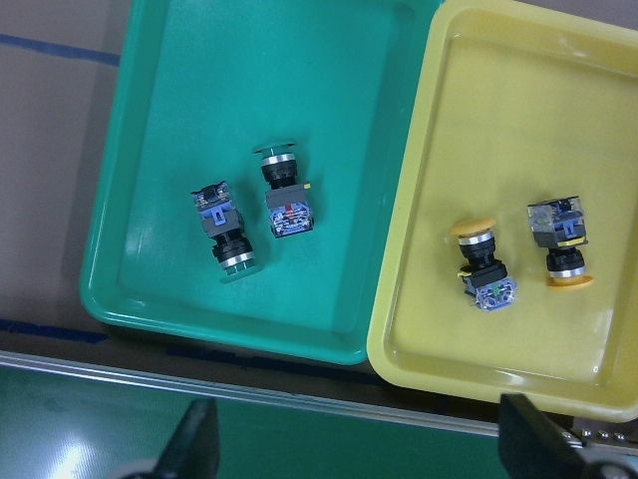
Prompt: So is the yellow buttons at pixel (482, 269) left of the fingers, or right of them?
Response: right

Prompt: how should the end effector move to reach the green buttons at pixel (224, 230), relative to itself
Use inches.
Response: left by 3.5 inches; up by 1.7 inches; forward by 8.2 inches

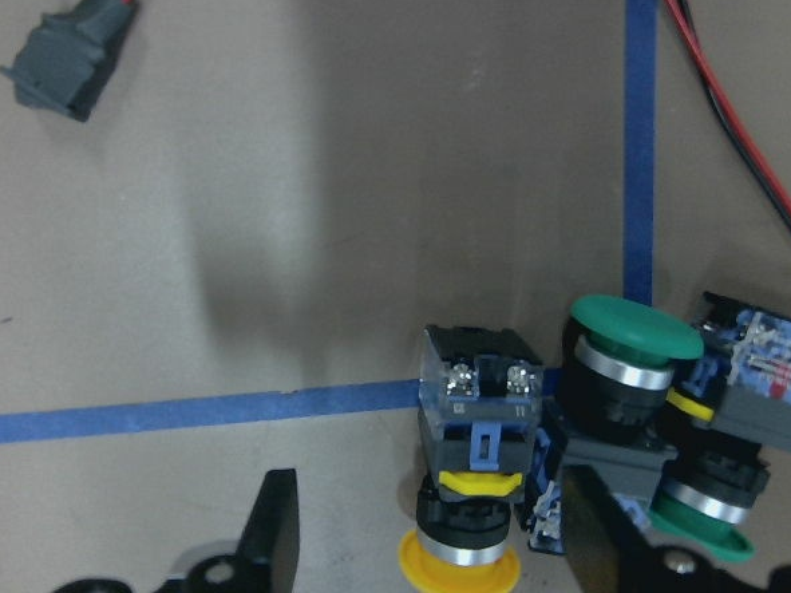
Prompt: So is the black switch at pixel (75, 51) left of the fingers, or right of them?
Response: left

